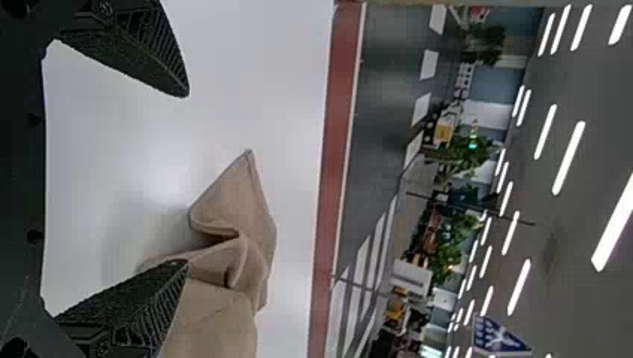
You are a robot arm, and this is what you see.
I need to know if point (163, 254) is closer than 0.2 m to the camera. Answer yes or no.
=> No.
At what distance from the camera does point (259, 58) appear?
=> Roughly 0.41 m.
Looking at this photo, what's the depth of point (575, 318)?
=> Maybe 3.92 m.
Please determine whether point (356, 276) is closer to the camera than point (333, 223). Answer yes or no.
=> No.
